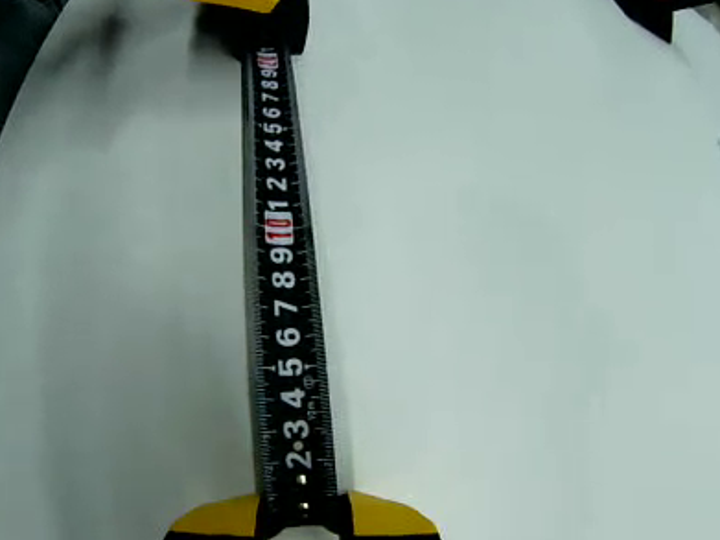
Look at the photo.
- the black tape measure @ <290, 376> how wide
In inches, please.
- I'd put it at 1 inch.
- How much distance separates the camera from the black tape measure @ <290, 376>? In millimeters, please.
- Looks like 117 millimeters.
